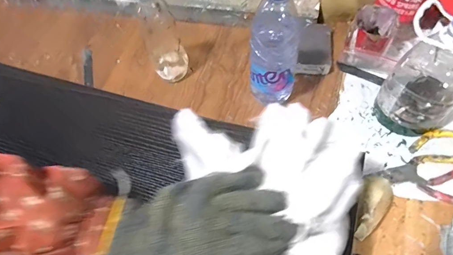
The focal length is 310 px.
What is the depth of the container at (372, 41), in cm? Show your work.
Endpoints: (379, 5), (364, 70)
True size ≈ 11.1 cm
Size in the image = √((379 - 364)² + (70 - 5)²) = 67 px
Distance = focal length × true size / size in the image = 310 × 11.1 / 67 = 51.4 cm
